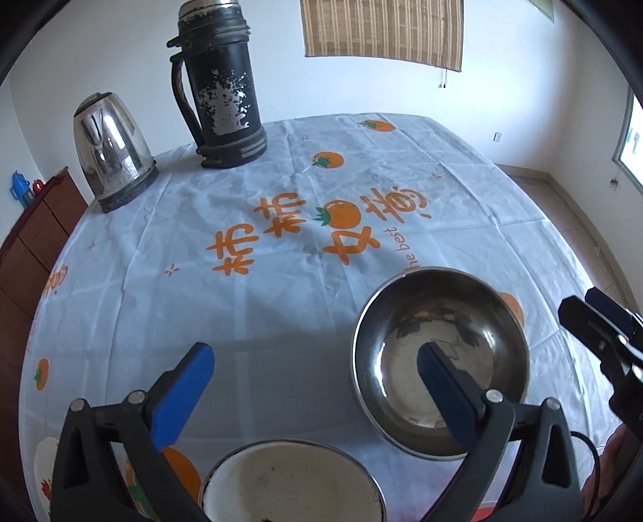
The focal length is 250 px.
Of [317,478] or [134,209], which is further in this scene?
[134,209]

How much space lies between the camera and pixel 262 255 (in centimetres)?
25.8

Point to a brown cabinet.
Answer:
(28, 249)

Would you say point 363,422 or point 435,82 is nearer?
point 363,422

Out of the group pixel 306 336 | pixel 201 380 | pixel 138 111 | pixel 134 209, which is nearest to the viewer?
pixel 201 380

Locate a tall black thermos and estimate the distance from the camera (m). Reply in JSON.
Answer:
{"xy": [219, 88], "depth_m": 0.276}

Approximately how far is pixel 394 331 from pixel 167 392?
140mm

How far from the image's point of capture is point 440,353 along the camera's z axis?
93 millimetres

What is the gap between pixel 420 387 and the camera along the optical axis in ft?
0.460

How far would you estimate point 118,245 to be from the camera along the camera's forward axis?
0.295 meters

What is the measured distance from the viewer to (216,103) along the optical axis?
0.295 metres

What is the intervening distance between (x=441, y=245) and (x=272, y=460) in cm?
26.7

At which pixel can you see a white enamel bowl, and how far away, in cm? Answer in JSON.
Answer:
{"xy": [291, 482], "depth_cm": 13.0}

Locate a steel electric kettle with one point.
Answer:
(113,149)

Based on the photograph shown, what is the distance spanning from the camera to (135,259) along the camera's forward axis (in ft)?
0.890

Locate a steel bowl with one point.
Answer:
[442, 341]

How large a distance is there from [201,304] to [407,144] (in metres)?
0.461

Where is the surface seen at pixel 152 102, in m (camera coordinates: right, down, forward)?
(-1.111, -1.177, 1.093)

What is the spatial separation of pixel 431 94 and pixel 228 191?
1866 millimetres

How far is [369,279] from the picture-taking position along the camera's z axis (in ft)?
0.760

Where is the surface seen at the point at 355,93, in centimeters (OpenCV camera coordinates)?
(28.1, -123.8, 132.7)

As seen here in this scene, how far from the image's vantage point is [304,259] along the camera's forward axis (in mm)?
250
